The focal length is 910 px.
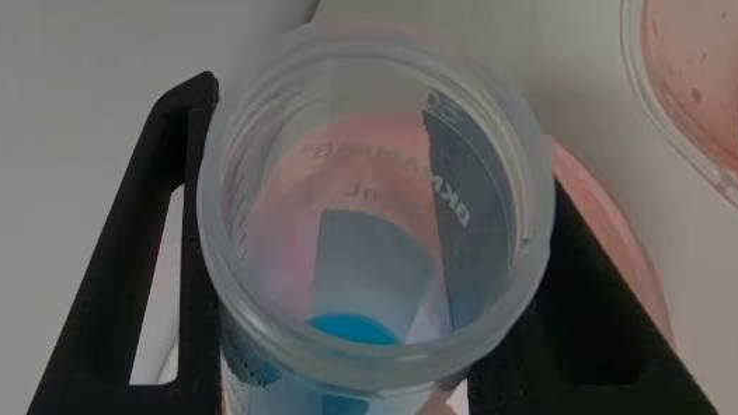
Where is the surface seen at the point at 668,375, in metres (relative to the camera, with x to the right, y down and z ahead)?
(0.025, 0.014, 0.083)

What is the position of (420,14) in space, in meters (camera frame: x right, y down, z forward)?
(0.019, -0.076, 0.358)

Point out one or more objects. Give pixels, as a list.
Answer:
- tube (373, 202)

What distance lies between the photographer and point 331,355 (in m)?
0.085

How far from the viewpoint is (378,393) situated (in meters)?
0.086

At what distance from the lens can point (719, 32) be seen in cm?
25.1

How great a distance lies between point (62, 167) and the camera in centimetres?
31.6

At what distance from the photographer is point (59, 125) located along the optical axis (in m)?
0.307

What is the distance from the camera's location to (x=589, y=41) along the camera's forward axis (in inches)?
12.74

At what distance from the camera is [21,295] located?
0.325 metres

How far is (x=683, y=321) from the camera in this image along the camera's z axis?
0.302 m

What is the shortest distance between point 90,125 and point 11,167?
33mm
